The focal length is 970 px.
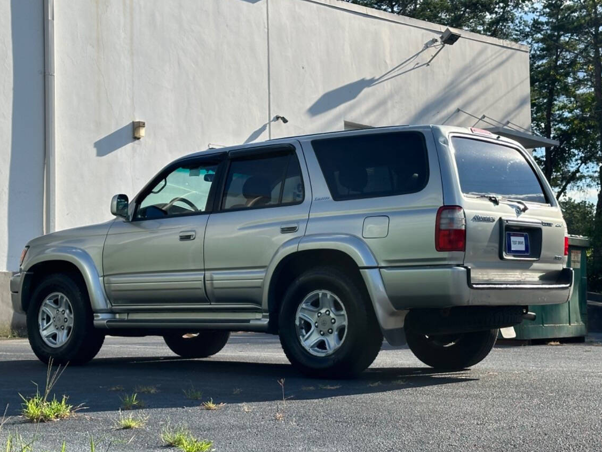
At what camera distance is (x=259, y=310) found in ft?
26.5

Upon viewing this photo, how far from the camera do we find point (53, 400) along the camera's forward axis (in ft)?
19.7

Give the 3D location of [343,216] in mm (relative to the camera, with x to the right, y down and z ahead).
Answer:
(335, -74, 7627)

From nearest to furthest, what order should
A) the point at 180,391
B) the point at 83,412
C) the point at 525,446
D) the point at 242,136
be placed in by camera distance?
1. the point at 525,446
2. the point at 83,412
3. the point at 180,391
4. the point at 242,136

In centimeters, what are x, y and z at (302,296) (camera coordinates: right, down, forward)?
(1, 57, 778)

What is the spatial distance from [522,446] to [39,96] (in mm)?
13018

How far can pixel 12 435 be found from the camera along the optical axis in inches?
205

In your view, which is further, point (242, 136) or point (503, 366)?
point (242, 136)

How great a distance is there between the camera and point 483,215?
23.8ft

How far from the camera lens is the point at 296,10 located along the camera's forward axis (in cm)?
2074

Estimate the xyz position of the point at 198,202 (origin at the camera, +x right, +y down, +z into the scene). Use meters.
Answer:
(-0.93, -0.21, 8.74)

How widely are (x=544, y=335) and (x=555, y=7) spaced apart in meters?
27.4

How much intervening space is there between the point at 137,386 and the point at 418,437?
116 inches

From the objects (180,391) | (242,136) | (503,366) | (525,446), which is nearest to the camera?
(525,446)

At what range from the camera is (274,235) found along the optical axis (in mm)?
7975

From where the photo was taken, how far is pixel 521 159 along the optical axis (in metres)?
8.32

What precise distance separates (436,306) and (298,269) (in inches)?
53.0

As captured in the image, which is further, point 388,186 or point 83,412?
point 388,186

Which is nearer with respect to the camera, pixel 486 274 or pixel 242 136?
pixel 486 274

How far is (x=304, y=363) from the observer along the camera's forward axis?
7701 mm

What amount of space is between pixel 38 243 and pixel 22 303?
0.62 metres

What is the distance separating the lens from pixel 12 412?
6.07 meters

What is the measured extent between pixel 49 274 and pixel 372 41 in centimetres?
1431
